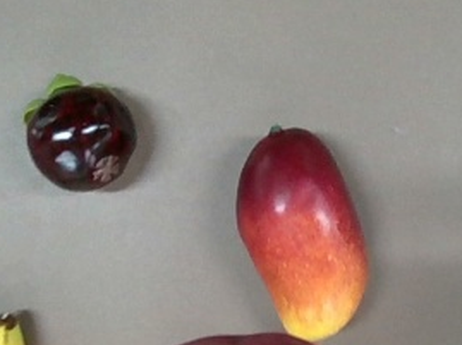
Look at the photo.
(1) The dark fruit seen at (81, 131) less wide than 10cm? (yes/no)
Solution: Yes
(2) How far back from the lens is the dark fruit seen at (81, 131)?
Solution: 36.0cm
